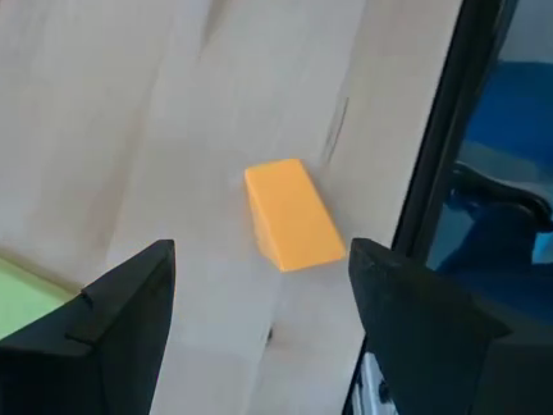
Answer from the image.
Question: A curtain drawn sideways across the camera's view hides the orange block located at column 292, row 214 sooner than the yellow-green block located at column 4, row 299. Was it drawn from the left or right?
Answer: right

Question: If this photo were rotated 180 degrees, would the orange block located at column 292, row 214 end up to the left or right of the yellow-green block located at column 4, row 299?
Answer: left

